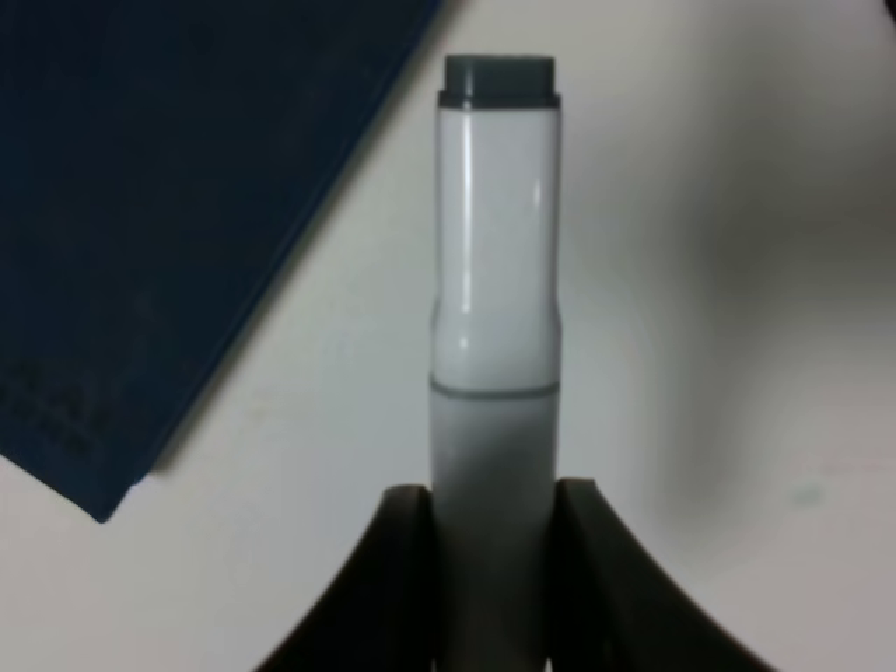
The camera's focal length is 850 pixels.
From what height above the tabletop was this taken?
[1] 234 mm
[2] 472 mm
1
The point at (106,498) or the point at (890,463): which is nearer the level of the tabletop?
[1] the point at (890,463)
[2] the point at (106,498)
1
